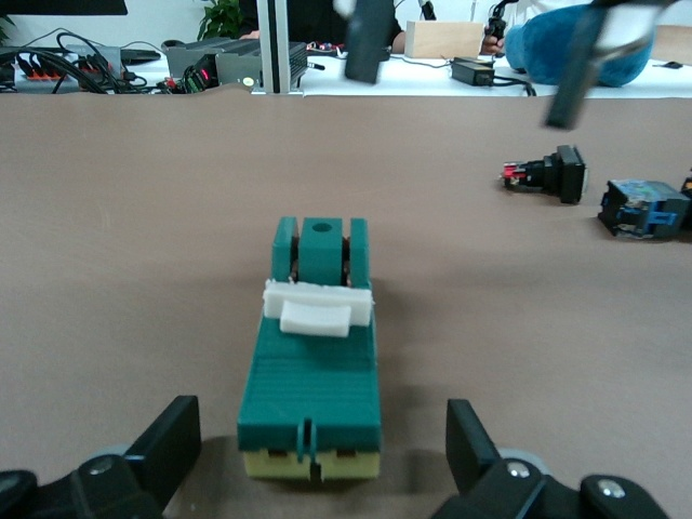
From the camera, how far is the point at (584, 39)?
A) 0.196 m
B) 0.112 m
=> A
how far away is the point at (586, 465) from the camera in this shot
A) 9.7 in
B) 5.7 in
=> B
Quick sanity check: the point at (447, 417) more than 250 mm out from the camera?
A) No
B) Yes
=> A
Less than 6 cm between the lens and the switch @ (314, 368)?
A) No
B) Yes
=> A
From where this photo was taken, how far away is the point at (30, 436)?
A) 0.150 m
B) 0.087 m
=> A
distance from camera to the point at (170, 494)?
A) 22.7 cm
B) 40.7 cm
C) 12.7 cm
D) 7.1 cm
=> C
